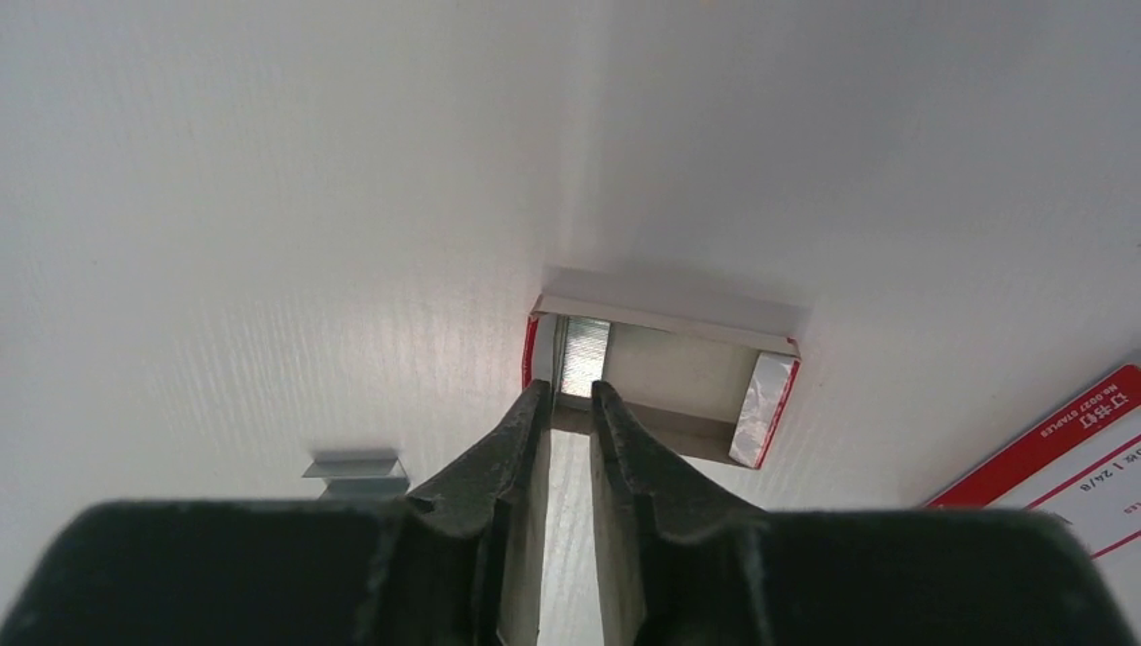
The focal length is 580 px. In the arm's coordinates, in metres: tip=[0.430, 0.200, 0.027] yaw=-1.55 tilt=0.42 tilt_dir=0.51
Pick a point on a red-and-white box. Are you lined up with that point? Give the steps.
Red-and-white box: pixel (1063, 471)
Where the gripper would land: (576, 366)
Gap right in the picture ~ 0.122 m
Gap up in the picture ~ -0.011 m
Picture right, in the arm's axes = (cos(yaw), sin(yaw)) = (cos(-1.55), sin(-1.55)) = (0.021, -1.000)
Picture up, in the arm's axes = (-sin(yaw), cos(yaw)) = (1.000, 0.021)
Move = gap right * picture right + gap up * picture up = 0.122 * (0.021, -1.000) + (-0.011) * (1.000, 0.021) = (-0.008, -0.122) m
Target = tip + move = (0.430, 0.200) + (-0.008, -0.122) = (0.422, 0.078) m
Length of the move = sqrt((-0.008)**2 + (-0.122)**2) = 0.122 m
Lined up (within 0.02 m)? 0.122 >= 0.02, so no
